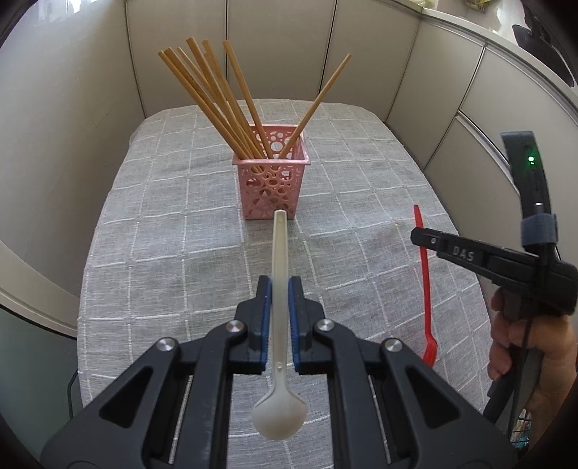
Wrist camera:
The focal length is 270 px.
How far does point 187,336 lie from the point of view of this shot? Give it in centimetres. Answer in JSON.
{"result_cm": 19.0}

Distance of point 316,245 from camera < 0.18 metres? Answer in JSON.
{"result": false}

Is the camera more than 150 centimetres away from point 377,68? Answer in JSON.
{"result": false}

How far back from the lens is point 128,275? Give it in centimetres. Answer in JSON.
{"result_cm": 21.4}

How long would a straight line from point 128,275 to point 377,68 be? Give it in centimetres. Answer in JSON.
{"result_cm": 107.9}

